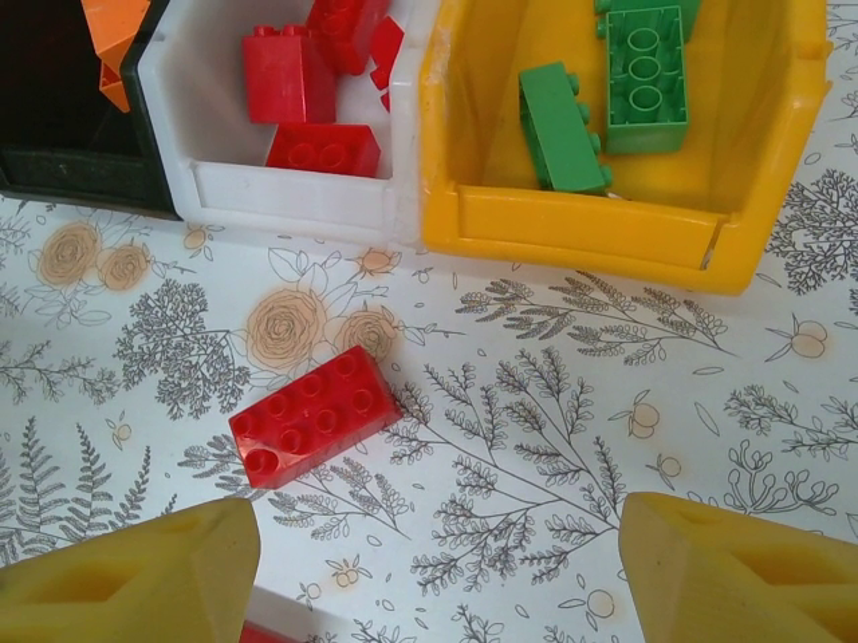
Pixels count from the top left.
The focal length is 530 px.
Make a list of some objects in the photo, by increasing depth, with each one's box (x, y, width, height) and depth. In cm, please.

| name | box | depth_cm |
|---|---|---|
| yellow plastic bin | [421, 0, 410, 295] | 17.5 |
| green toy brick | [519, 63, 92, 131] | 20.6 |
| red toy brick | [229, 346, 173, 143] | 20.7 |
| green toy brick | [606, 7, 83, 147] | 21.6 |
| white plastic bin | [138, 0, 302, 246] | 22.0 |
| red toy brick | [265, 125, 116, 53] | 24.1 |
| red toy brick | [243, 25, 93, 100] | 24.4 |
| red toy brick | [370, 16, 35, 74] | 24.6 |
| red toy brick | [307, 0, 84, 75] | 26.4 |
| orange toy brick | [99, 63, 31, 50] | 28.5 |
| black plastic bin | [0, 0, 178, 218] | 29.6 |

